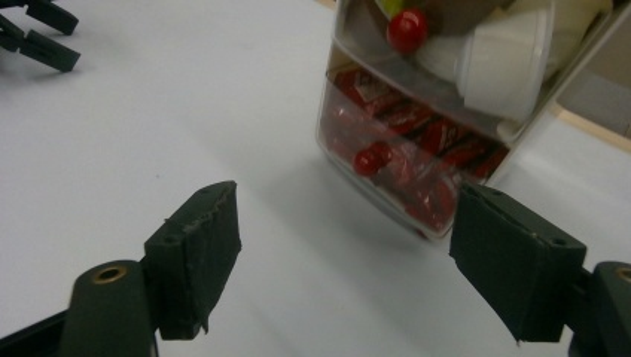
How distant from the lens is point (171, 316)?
0.067 metres

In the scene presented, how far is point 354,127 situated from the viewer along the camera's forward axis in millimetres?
210

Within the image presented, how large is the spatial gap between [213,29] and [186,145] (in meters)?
0.223

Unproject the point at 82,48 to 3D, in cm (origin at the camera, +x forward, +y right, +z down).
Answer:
(35.5, -25.7, -14.4)

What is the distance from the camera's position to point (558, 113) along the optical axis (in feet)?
1.209

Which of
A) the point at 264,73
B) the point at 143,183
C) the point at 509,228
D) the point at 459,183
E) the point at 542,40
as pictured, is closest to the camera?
the point at 509,228

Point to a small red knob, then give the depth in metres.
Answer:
(369, 158), 0.195 metres

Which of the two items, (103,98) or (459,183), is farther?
(103,98)

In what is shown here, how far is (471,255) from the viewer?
0.085 meters

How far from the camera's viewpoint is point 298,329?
0.182 m

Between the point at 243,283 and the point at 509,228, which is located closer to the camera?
the point at 509,228

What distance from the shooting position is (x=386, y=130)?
194mm

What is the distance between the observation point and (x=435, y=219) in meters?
0.203

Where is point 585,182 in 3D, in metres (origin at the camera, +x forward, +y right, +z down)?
(0.294, 0.248, 0.004)

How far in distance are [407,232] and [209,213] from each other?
184 millimetres

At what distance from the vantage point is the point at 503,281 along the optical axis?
0.241 feet

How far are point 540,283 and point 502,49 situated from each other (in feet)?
0.324

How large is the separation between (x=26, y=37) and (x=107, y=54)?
0.074m
